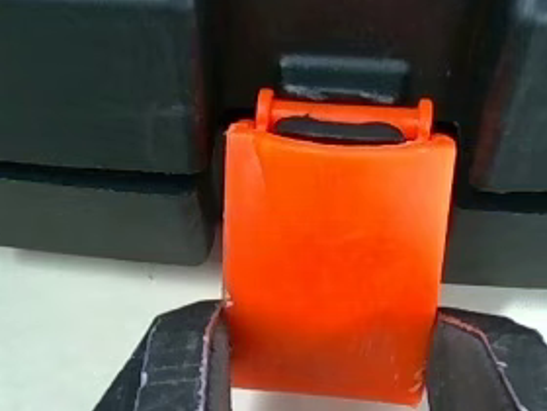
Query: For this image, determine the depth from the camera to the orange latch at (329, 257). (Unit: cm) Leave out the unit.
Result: 9.1
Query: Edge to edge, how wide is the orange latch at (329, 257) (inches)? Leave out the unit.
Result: 1.0
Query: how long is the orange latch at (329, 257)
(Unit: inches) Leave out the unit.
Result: 1.4
